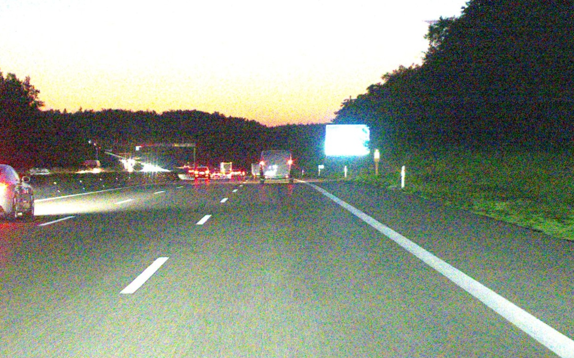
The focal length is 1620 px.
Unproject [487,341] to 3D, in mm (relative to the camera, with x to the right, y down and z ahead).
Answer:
(1657, 1335, 13374)

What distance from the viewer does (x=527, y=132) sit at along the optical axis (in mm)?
78260

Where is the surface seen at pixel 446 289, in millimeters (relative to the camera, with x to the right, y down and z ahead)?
(1820, 1256, 18469)

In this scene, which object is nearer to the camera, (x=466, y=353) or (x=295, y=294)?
(x=466, y=353)

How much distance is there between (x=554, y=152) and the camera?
205 feet

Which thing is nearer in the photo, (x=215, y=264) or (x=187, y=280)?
(x=187, y=280)

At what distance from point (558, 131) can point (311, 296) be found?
52.7m

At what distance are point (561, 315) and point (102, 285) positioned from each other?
5.60 m

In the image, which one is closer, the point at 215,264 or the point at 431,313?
the point at 431,313

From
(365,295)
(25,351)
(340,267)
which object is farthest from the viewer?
(340,267)

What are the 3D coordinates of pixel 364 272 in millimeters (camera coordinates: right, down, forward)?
(994, 1199, 20740)

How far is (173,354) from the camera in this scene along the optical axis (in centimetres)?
1231

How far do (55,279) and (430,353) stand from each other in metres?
7.93

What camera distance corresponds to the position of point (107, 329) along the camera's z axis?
1405 centimetres

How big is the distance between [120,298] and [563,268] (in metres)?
7.44

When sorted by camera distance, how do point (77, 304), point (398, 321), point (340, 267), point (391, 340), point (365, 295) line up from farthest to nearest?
1. point (340, 267)
2. point (365, 295)
3. point (77, 304)
4. point (398, 321)
5. point (391, 340)

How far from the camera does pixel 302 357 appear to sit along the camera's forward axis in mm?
12080

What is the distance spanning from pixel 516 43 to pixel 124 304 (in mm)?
61389

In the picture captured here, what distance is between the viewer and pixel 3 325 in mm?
14385

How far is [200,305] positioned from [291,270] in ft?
16.0

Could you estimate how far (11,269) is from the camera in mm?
21192

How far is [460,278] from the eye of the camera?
20074 millimetres

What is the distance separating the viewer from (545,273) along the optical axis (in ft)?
68.5
